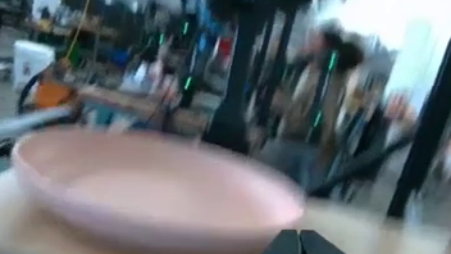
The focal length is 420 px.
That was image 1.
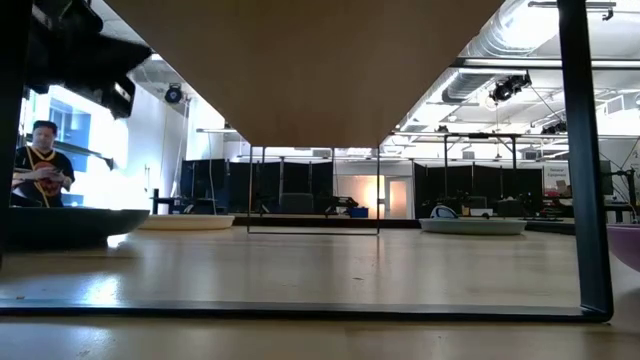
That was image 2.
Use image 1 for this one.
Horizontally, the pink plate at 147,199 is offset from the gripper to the left.
